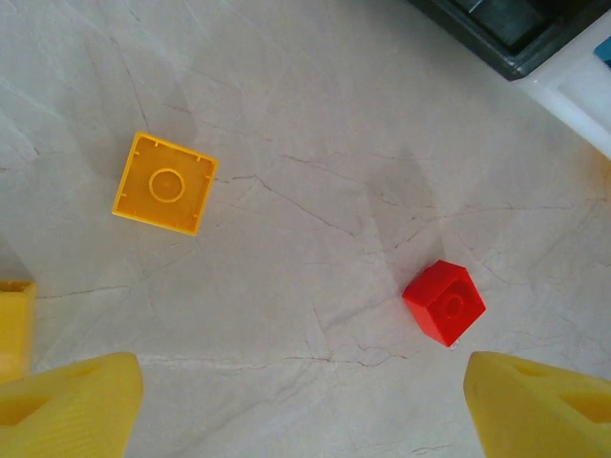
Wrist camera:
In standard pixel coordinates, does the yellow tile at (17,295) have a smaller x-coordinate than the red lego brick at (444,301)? Yes
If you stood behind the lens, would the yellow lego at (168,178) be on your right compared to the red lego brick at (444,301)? No
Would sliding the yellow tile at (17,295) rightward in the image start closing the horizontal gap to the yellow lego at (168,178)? Yes
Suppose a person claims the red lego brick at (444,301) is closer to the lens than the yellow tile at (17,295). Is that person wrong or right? Wrong
